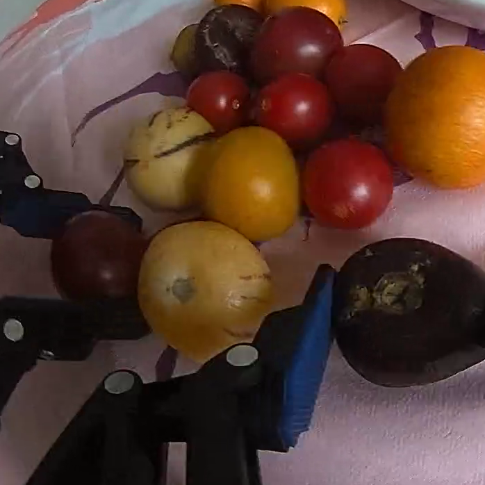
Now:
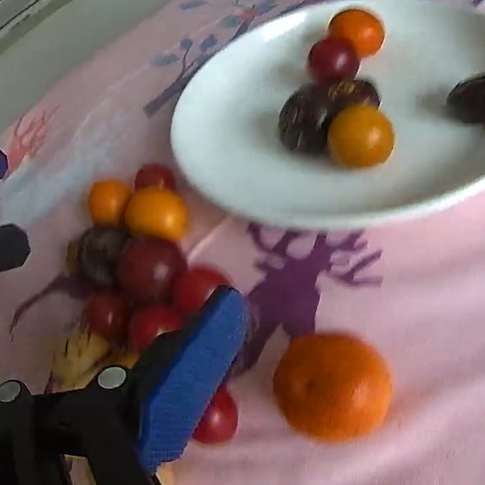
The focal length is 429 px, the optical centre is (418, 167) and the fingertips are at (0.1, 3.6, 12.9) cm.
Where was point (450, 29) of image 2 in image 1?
out of view
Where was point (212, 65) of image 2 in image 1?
out of view
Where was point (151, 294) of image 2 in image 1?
[294, 68]
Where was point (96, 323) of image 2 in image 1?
[201, 104]
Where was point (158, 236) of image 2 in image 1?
[311, 12]
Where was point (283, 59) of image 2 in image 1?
out of view
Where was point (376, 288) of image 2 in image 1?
out of view
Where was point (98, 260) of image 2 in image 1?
[223, 40]
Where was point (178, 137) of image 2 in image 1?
out of view
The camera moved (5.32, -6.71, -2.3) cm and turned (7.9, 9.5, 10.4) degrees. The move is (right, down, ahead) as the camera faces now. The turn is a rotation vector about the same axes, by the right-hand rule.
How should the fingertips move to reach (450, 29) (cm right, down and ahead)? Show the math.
Same point in image 1: out of view, so can't triangulate
Estimated depth ≈ 33.6 cm
Right of the camera ≈ 2.6 cm
Down from the camera ≈ -11.2 cm
From the fingertips = (right, down, depth) - fingertips = (2.6, -11.2, 33.6) - (0.1, 3.6, 12.9) = (2.5, -14.8, 20.7) cm
Between the fingers? no
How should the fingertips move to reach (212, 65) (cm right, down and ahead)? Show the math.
Same point in image 1: out of view, so can't triangulate
Estimated depth ≈ 29.9 cm
Right of the camera ≈ -16.0 cm
Down from the camera ≈ -7.9 cm
From the fingertips = (right, down, depth) - fingertips = (-16.0, -7.9, 29.9) - (0.1, 3.6, 12.9) = (-16.1, -11.5, 17.0) cm
Between the fingers? no
